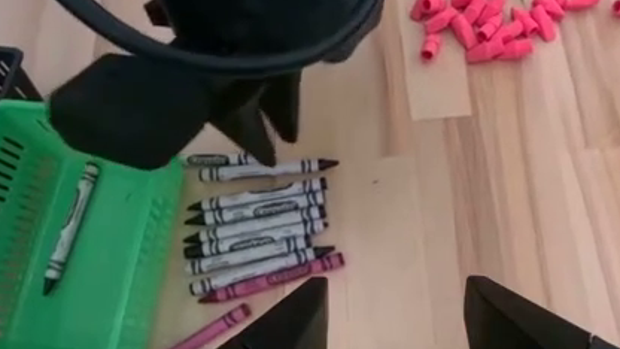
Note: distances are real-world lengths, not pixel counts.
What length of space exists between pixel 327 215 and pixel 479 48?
0.515 feet

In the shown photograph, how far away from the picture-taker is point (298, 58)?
8.03 inches

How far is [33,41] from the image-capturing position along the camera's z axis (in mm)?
396

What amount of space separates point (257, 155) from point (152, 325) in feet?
0.399

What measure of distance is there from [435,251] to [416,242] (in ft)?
0.043

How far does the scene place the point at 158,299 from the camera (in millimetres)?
303

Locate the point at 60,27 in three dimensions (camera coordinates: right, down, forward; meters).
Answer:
(-0.190, -0.112, 0.398)

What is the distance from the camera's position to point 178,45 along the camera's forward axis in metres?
0.226

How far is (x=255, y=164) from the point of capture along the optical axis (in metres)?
0.325

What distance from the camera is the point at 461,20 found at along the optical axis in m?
0.340

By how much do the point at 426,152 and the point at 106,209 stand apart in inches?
8.42

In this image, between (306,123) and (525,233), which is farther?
(306,123)

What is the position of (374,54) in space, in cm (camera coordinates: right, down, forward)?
(4.7, -8.5, 35.0)

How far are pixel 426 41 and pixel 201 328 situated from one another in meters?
0.242

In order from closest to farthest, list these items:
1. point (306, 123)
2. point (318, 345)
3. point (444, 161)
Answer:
point (318, 345)
point (444, 161)
point (306, 123)

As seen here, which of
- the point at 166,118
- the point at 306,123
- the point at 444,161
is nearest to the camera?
the point at 166,118

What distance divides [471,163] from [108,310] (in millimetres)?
247

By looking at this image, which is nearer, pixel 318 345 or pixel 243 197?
pixel 318 345

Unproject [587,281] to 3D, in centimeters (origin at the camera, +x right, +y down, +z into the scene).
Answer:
(16.6, 6.3, 27.1)

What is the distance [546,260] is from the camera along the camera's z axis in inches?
10.99

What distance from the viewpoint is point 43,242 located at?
326 mm

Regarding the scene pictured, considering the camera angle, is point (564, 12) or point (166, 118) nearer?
point (166, 118)

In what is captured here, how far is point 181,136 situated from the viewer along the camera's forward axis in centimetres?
20.3
